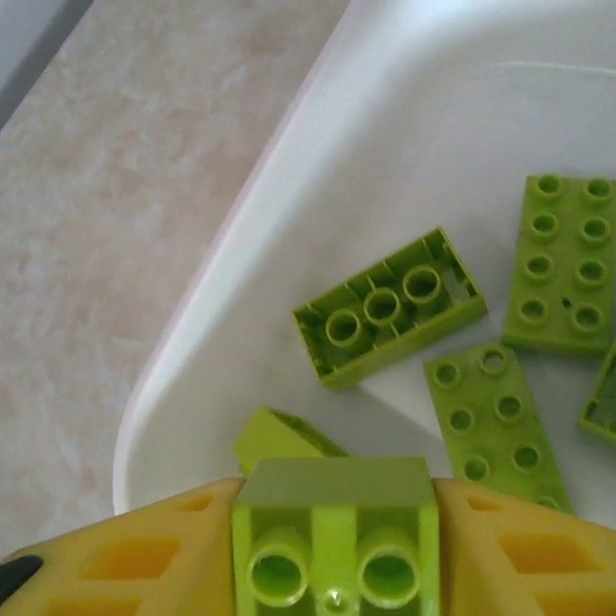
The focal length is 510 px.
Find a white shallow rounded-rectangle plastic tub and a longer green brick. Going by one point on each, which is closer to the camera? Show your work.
White shallow rounded-rectangle plastic tub: pixel (431, 103), depth: about 21.5 cm
Longer green brick: pixel (417, 295), depth: about 18.3 cm
Depths: 18.3 < 21.5
Closer to the camera: longer green brick
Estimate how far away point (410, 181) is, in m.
0.21
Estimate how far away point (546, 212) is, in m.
0.17
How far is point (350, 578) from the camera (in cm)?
7.4
